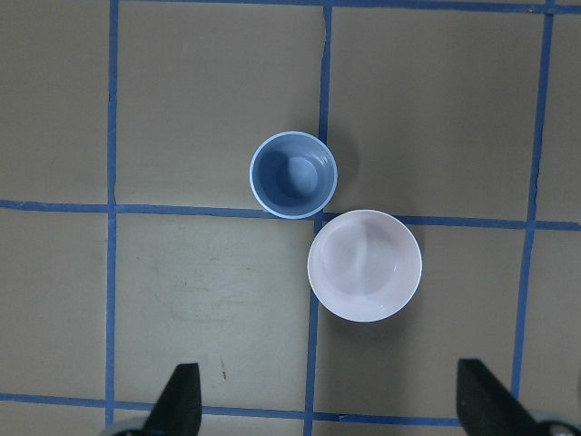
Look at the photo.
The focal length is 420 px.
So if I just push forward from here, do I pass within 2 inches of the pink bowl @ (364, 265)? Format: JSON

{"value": false}

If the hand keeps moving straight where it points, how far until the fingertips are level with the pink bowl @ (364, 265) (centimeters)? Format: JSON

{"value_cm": 32}

